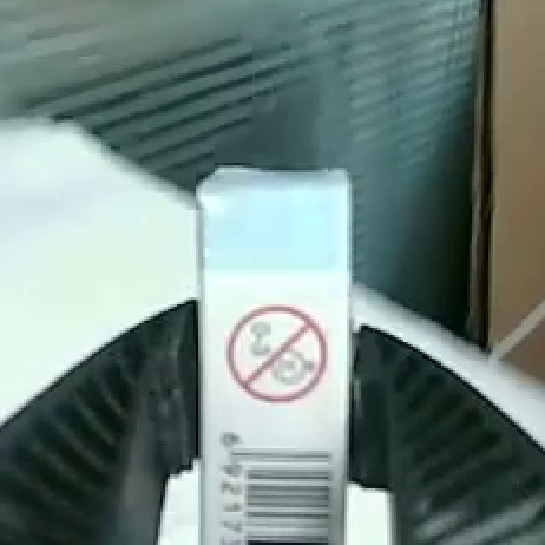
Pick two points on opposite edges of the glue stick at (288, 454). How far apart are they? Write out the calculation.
True span ~ 1.8 cm
Edge pixels: (201, 454), (347, 454)
Span in the image = 347 - 201 = 146 px
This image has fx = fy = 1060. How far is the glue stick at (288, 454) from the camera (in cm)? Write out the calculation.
Distance = focal length * true span / span in the image = 1060 * 1.8 / 146 = 13.1 cm
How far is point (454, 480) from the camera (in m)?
0.104
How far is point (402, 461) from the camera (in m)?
0.108
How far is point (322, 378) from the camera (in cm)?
12.8
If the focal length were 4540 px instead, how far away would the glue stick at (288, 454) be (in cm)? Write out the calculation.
Distance = focal length * true span / span in the image = 4540 * 1.8 / 146 = 56.0 cm
